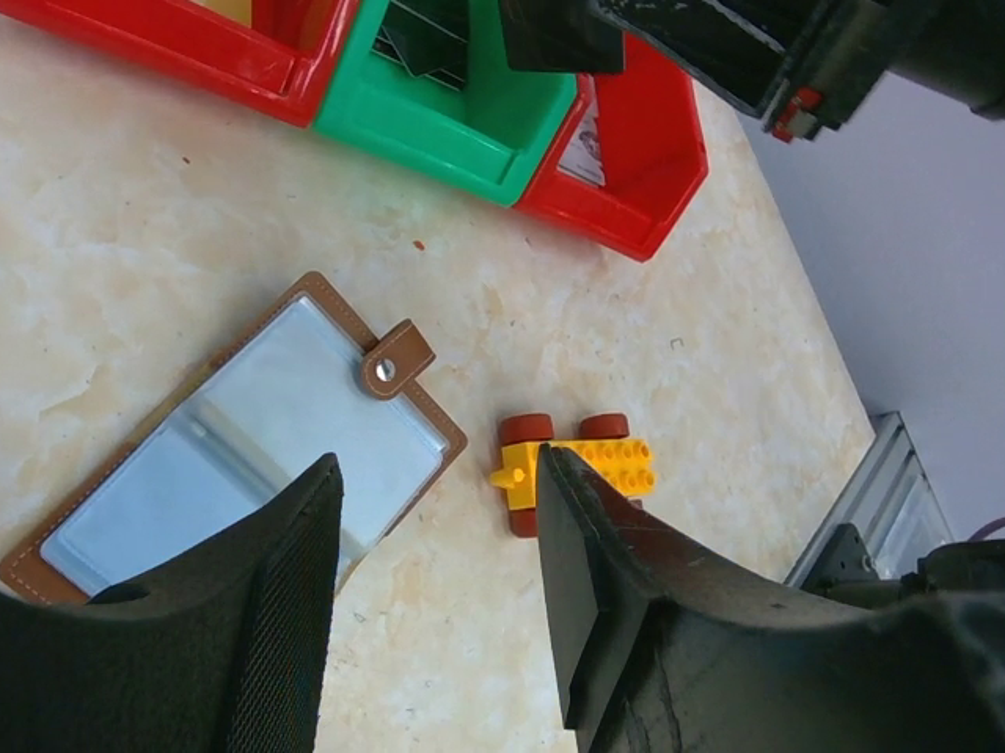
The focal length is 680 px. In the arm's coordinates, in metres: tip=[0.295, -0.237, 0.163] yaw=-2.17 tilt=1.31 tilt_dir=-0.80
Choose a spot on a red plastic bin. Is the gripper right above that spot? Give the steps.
Red plastic bin: at (264, 66)
Going straight down, the gripper lands at: (221, 539)
Offset right in the image ~ -0.022 m (measured in the arm's xy plane; from this camera angle, the point appears right of the landing spot)
Offset up in the image ~ 0.183 m
Image right, in the arm's axes = (cos(yaw), sin(yaw)) = (cos(-2.17), sin(-2.17)) = (-0.564, -0.826)
Image up, in the arm's axes = (-sin(yaw), cos(yaw)) = (0.826, -0.564)
Move = offset right * image right + offset up * image up = -0.022 * (-0.564, -0.826) + 0.183 * (0.826, -0.564) = (0.164, -0.085) m
New position = tip + move = (0.295, -0.237) + (0.164, -0.085) = (0.459, -0.322) m
Distance to move = sqrt(0.164**2 + (-0.085)**2) = 0.185 m
Lined up (within 0.02 m)? 0.185 >= 0.02, so no
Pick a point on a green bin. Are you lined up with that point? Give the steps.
Green bin: at (473, 134)
Going straight down, the gripper lands at: (221, 539)
Offset right in the image ~ 0.083 m
Offset up in the image ~ 0.199 m
Image right, in the arm's axes = (cos(yaw), sin(yaw)) = (cos(-2.17), sin(-2.17)) = (-0.564, -0.826)
Image up, in the arm's axes = (-sin(yaw), cos(yaw)) = (0.826, -0.564)
Move = offset right * image right + offset up * image up = 0.083 * (-0.564, -0.826) + 0.199 * (0.826, -0.564) = (0.118, -0.181) m
New position = tip + move = (0.295, -0.237) + (0.118, -0.181) = (0.413, -0.418) m
Distance to move = sqrt(0.118**2 + (-0.181)**2) = 0.216 m
Lined up (within 0.02 m)? 0.216 >= 0.02, so no
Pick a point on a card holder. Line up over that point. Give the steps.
Card holder: at (311, 391)
Going straight down, the gripper lands at: (221, 539)
Offset right in the image ~ 0.022 m
Offset up in the image ~ 0.057 m
Image right, in the arm's axes = (cos(yaw), sin(yaw)) = (cos(-2.17), sin(-2.17)) = (-0.564, -0.826)
Image up, in the arm's axes = (-sin(yaw), cos(yaw)) = (0.826, -0.564)
Move = offset right * image right + offset up * image up = 0.022 * (-0.564, -0.826) + 0.057 * (0.826, -0.564) = (0.035, -0.050) m
New position = tip + move = (0.295, -0.237) + (0.035, -0.050) = (0.330, -0.287) m
Distance to move = sqrt(0.035**2 + (-0.050)**2) = 0.061 m
Lined up already (within 0.02 m)? 0.061 >= 0.02, so no
